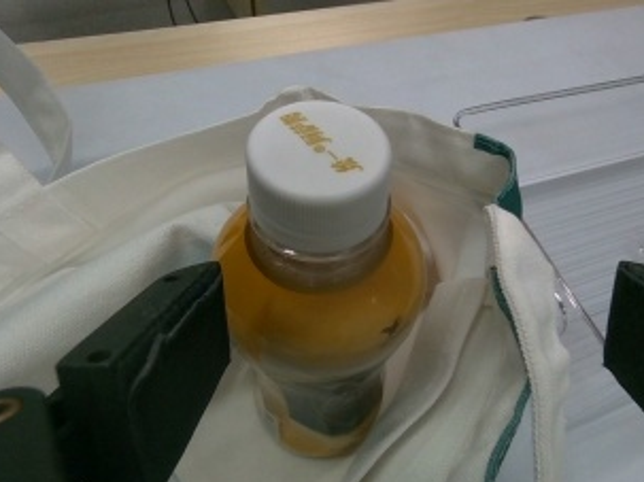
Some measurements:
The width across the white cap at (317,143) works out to 27 millimetres.
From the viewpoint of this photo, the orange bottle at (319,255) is 98 millimetres away.
